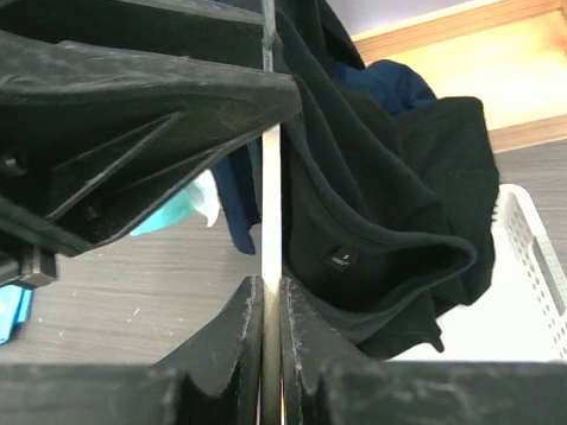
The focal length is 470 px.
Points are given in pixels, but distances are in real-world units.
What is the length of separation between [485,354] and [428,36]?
18.90 inches

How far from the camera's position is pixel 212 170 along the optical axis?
14.94 inches

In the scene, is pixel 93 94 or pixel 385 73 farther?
pixel 385 73

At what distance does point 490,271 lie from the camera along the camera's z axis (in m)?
0.508

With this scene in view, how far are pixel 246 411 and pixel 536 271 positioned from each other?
47.8cm

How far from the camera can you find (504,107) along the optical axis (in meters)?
0.637

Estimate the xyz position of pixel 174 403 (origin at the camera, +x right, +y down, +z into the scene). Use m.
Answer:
(-0.009, 0.016, 0.039)

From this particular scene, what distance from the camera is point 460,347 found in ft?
1.668

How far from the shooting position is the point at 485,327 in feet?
1.673

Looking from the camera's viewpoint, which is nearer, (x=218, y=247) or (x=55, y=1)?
(x=55, y=1)

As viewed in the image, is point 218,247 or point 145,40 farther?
point 218,247

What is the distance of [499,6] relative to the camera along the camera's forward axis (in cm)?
68.6

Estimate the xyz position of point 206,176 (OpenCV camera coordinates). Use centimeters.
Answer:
(-6.3, -2.9, 38.4)

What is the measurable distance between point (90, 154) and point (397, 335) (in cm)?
45.0

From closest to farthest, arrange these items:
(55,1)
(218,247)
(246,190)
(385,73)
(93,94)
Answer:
(93,94) → (55,1) → (246,190) → (385,73) → (218,247)

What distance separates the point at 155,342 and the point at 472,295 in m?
0.420

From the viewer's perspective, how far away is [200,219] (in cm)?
72.5

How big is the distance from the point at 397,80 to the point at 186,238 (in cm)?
37.8

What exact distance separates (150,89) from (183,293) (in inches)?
23.10

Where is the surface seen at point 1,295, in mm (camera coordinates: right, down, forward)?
(-472, 138, 766)

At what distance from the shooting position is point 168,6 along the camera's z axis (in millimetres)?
138

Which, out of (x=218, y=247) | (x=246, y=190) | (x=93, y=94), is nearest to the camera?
(x=93, y=94)

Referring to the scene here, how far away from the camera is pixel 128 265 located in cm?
72.7
